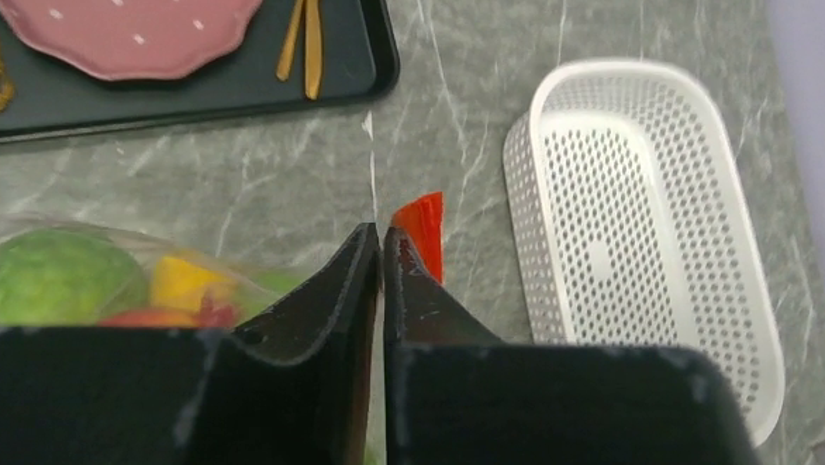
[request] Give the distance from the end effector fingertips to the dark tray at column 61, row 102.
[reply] Distance is 14.1 inches.
